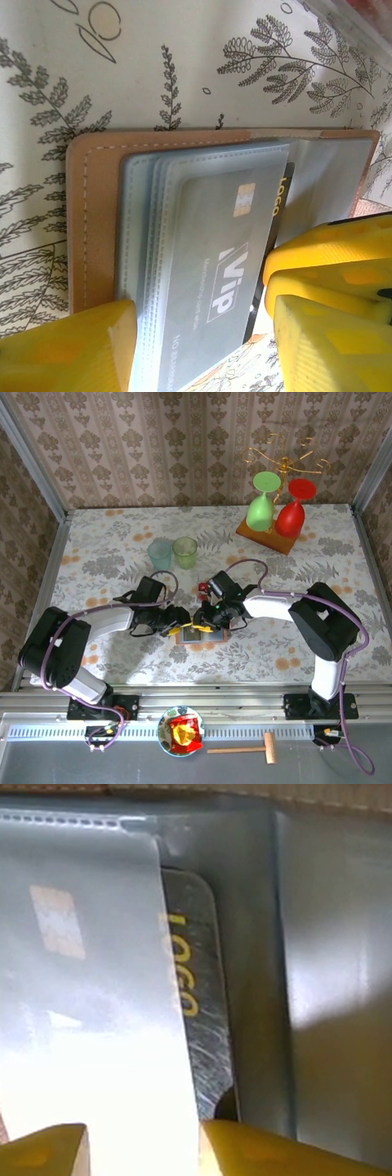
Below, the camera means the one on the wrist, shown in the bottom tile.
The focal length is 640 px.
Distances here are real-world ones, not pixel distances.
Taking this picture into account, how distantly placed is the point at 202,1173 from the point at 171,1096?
0.012 metres

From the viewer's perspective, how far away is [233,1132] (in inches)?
3.46

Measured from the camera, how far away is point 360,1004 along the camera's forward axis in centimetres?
7.6

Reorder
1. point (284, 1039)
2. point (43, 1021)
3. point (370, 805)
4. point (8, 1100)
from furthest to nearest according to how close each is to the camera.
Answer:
point (8, 1100) → point (43, 1021) → point (284, 1039) → point (370, 805)

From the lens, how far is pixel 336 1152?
0.299ft

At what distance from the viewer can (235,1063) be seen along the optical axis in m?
0.087

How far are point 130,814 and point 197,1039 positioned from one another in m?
0.031

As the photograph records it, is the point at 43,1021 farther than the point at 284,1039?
Yes

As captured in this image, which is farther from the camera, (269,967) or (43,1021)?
(43,1021)

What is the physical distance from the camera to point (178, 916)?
0.255ft

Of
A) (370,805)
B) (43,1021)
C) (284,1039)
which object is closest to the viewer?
(370,805)

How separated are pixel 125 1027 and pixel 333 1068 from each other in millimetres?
30

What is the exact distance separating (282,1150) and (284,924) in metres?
0.028

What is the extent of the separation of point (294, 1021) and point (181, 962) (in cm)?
1.6

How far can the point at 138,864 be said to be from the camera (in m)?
0.077

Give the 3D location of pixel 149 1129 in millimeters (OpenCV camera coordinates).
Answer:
(-8, 24, 106)

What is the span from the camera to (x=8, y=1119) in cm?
13.7

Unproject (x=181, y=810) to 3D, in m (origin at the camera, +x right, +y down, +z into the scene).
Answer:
(-0.002, -0.019, 0.071)

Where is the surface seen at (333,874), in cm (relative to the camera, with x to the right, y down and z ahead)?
(1.5, -1.1, 6.9)

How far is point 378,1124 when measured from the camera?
84 millimetres

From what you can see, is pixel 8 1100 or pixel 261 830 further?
pixel 8 1100

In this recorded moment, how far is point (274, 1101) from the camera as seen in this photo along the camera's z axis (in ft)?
0.297
